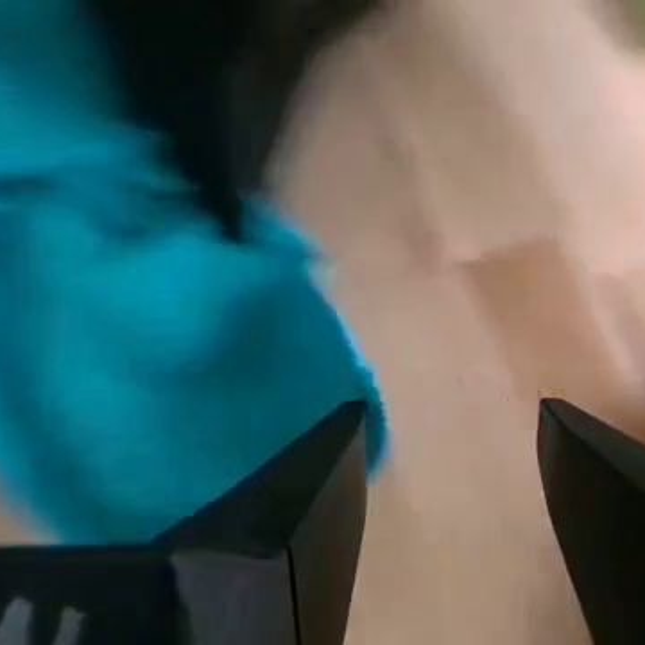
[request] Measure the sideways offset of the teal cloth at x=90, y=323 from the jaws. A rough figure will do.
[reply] 4 in to the left
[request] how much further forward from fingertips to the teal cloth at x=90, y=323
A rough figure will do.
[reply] 2 in
